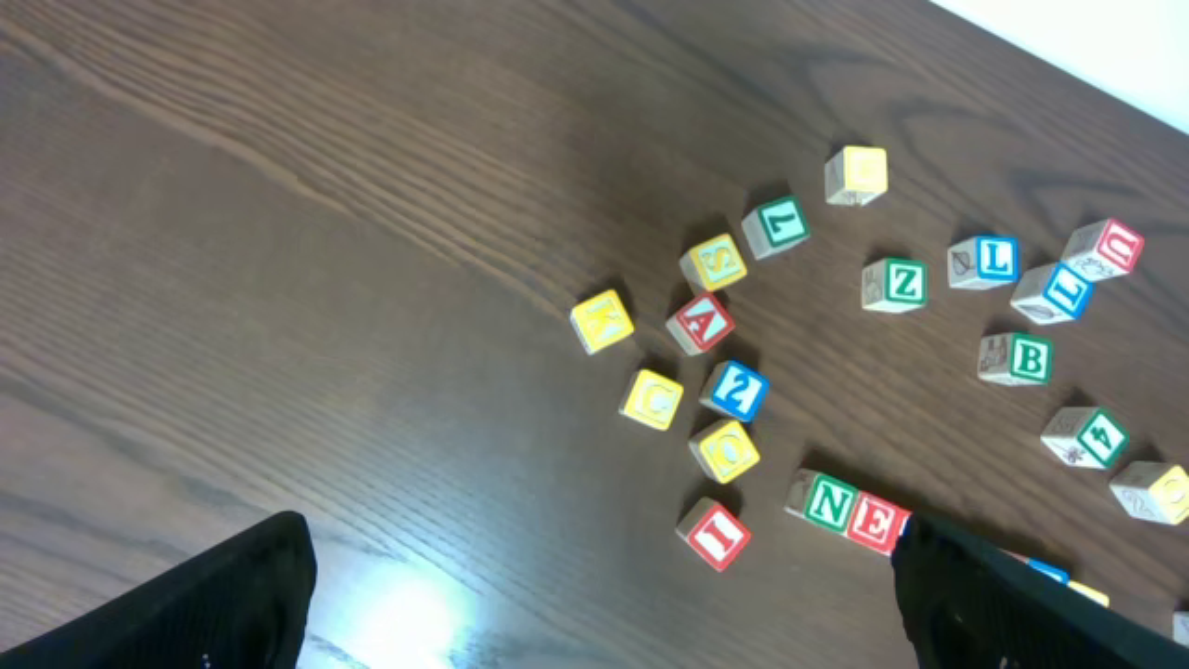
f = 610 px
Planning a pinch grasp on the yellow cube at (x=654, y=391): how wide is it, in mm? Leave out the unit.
32
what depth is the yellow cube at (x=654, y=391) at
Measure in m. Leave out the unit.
0.374
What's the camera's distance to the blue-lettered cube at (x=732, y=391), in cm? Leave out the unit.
37.9
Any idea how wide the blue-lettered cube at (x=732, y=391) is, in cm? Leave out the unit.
3.5
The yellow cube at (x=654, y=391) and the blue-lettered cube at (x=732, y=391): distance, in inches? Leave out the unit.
2.0
